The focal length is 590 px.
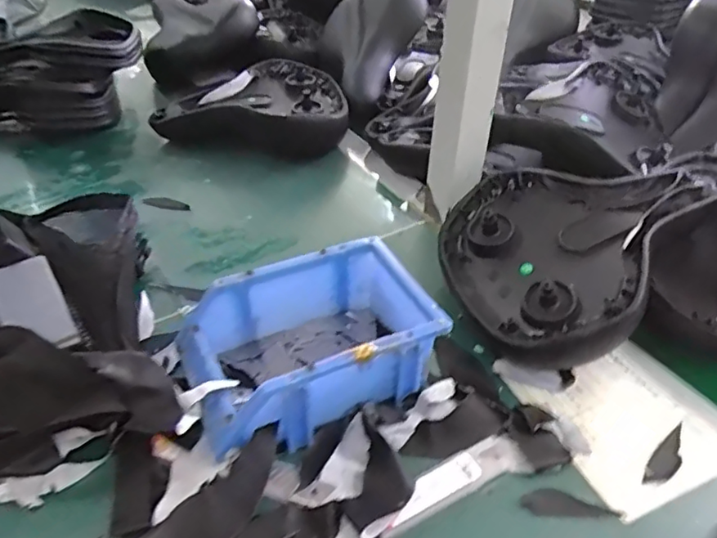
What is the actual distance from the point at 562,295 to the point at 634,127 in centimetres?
36.6

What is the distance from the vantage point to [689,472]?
1.361ft

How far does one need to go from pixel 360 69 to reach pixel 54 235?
0.49 meters

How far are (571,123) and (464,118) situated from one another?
0.15 m

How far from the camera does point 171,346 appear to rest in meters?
0.49

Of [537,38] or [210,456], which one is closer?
[210,456]

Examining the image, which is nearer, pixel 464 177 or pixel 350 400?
pixel 350 400

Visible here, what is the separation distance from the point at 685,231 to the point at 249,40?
728mm

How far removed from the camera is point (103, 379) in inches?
15.59

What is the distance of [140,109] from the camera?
894 millimetres

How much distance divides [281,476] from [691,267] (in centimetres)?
40.5

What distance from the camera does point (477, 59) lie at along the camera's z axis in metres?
0.53

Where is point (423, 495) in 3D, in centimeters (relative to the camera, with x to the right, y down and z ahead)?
(4.2, 14.7, 38.5)

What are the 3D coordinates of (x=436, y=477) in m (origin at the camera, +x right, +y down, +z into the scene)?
(0.052, 0.139, 0.396)

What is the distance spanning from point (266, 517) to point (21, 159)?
0.63 m

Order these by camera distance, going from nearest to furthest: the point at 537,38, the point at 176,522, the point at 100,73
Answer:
the point at 176,522 < the point at 100,73 < the point at 537,38

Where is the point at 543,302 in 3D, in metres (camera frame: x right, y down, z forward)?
(0.144, 0.026, 0.465)

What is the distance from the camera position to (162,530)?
36.9 centimetres

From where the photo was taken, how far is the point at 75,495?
1.314 ft

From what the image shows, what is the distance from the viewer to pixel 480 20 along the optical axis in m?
0.51

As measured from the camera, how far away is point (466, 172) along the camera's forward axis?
594 mm

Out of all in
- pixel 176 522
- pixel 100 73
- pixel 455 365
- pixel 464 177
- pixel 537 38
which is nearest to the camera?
pixel 176 522
